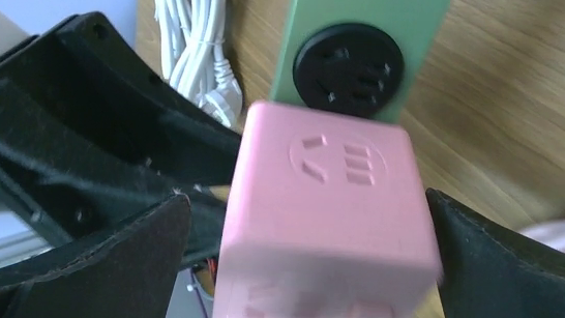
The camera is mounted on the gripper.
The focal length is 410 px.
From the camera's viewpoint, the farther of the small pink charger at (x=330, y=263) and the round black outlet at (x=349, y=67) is the round black outlet.
